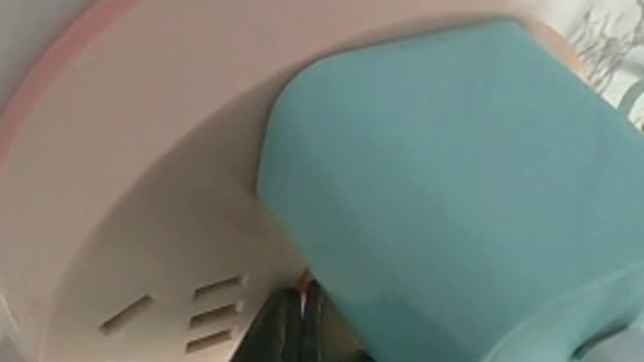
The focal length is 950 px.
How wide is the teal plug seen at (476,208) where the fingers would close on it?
Something like 4.4 cm.
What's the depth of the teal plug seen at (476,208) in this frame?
About 9.7 cm.
